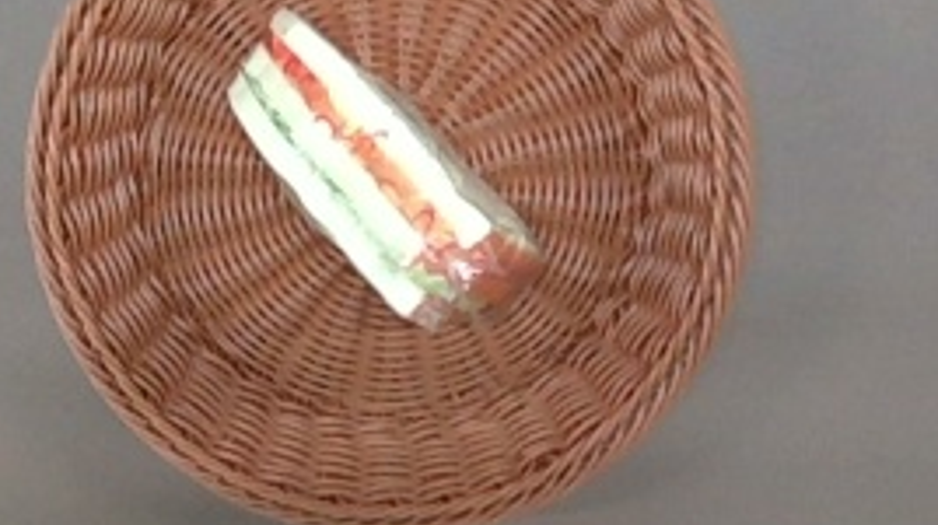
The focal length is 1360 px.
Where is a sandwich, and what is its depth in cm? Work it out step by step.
Pixel: (369, 166)
Edges: (319, 225), (420, 123)
Size in the image = √((420 − 319)² + (225 − 123)²) = 144 px
Real size ≈ 5.3 cm
Distance from the camera = focal length × real size / size in the image = 1360 × 5.3 / 144 = 50.1 cm
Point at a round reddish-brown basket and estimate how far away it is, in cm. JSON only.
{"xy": [145, 302], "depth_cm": 58.9}
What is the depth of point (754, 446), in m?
0.619
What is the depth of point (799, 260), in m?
0.603
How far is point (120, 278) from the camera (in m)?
0.580
